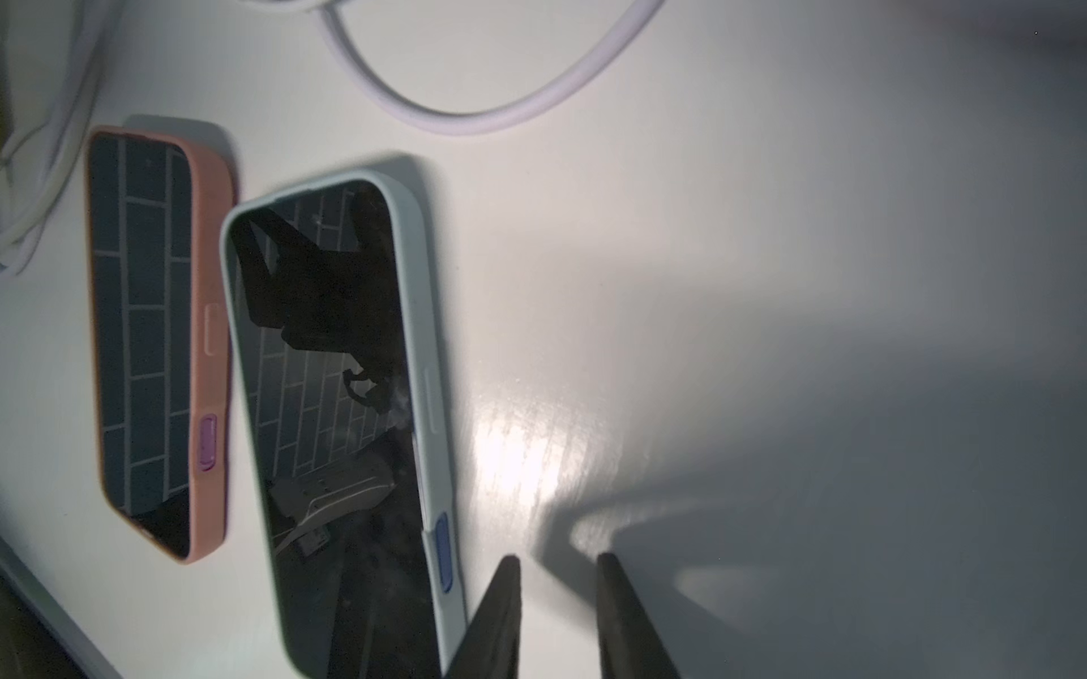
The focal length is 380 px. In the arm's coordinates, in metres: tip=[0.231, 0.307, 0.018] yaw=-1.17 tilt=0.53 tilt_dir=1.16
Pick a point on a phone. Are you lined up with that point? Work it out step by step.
Phone: pixel (160, 187)
Going straight down, the gripper lands at: (557, 558)
Offset right in the image ≈ -0.140 m
Offset up in the image ≈ 0.097 m
Image right, in the arm's axes = (cos(yaw), sin(yaw)) = (cos(-1.17), sin(-1.17)) = (0.390, -0.921)
Image up, in the arm's axes = (-sin(yaw), cos(yaw)) = (0.921, 0.390)
Move = offset right × image right + offset up × image up = -0.140 × (0.390, -0.921) + 0.097 × (0.921, 0.390) = (0.035, 0.167) m
Target = tip + move = (0.231, 0.307) + (0.035, 0.167) = (0.266, 0.474) m
Length of the move = √(0.035² + 0.167²) = 0.171 m
Lined up (within 0.02 m)? 0.171 ≥ 0.02, so no
